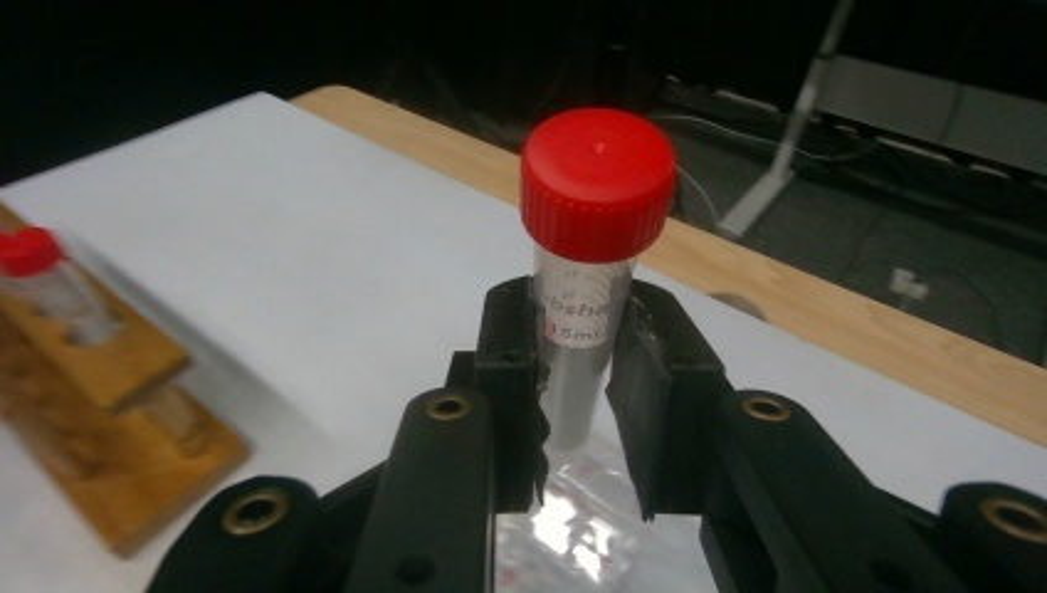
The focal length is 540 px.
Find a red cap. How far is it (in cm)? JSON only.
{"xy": [598, 166], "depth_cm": 6.0}
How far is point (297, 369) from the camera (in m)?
0.327
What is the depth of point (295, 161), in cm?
49.8
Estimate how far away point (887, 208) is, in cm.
155.7
